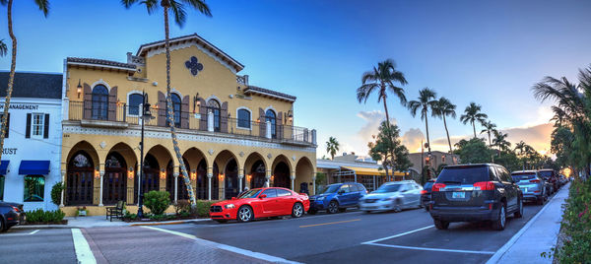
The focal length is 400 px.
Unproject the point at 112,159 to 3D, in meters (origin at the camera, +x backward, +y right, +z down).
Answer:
(-24.48, -11.15, 1.65)

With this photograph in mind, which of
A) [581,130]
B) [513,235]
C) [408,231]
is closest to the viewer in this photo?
[513,235]

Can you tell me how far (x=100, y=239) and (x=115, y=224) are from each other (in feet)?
21.1

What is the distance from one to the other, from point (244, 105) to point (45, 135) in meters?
12.6

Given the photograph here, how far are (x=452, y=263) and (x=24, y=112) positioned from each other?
75.9 feet

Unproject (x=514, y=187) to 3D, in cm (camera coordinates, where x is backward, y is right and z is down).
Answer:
(-1232, 673, 171)

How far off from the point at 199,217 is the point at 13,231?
7.48 metres

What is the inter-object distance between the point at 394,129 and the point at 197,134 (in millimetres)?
18800

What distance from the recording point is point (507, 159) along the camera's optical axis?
2783 inches

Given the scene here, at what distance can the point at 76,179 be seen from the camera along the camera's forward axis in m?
23.2

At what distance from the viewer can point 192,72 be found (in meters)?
26.8

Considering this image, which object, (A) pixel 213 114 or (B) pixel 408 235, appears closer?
(B) pixel 408 235

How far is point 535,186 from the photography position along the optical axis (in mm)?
18312

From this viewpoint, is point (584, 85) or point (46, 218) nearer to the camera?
point (584, 85)

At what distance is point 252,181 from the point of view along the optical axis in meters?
30.8

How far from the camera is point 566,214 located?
29.7 feet

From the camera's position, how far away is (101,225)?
53.9 feet

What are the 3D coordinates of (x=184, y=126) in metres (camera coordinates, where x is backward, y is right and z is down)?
(-25.59, -7.07, -0.35)

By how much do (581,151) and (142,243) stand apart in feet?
50.3

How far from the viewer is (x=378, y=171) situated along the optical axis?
41250 mm

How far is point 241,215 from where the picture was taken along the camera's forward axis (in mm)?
16750

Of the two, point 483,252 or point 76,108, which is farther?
point 76,108

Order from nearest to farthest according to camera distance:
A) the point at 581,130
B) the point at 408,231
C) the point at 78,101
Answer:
1. the point at 408,231
2. the point at 581,130
3. the point at 78,101
